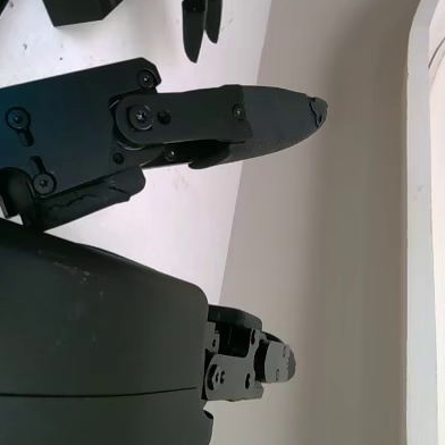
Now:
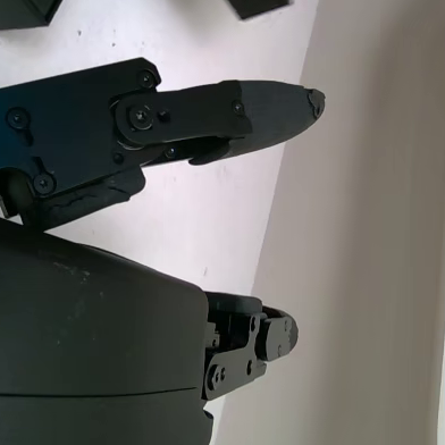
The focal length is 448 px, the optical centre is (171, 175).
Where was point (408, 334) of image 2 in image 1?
[371, 335]
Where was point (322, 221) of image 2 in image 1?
[285, 231]
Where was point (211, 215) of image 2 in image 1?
[173, 227]
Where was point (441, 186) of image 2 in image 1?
[393, 190]
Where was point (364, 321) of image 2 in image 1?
[330, 326]
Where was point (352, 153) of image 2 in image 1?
[309, 163]
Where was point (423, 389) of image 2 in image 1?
[389, 388]
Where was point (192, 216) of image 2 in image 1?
[153, 228]
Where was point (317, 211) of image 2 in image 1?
[279, 221]
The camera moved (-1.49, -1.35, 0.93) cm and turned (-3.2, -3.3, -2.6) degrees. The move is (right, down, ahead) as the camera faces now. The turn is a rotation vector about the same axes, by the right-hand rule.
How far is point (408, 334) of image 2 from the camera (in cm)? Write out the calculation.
Match in image 1: (371, 335)
Lens distortion: small
Without the rotation = (371, 335) rotated by (3.2, 3.3, 2.6) degrees = (392, 321)
Disparity in x = 392 - 408 = -16 px
Pixels from centre = 392 - 171 = 221 px
Depth = (focal length × move right - pixels from centre × move ahead) / disparity = (448 × (-1.49) - 221 × 0.93) / (-16) = (-667.52 - 205.53) / (-16) = -873.05 / (-16) = 54.6 cm
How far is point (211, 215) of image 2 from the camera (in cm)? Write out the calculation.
Match in image 1: (173, 227)
Lens distortion: small
Without the rotation = (173, 227) rotated by (3.2, 3.3, 2.6) degrees = (197, 202)
Disparity in x = 197 - 211 = -14 px
Pixels from centre = 197 - 171 = 26 px
Depth = (focal length × move right - pixels from centre × move ahead) / disparity = (448 × (-1.49) - 26 × 0.93) / (-14) = (-667.52 - 24.18) / (-14) = -691.7 / (-14) = 49.4 cm
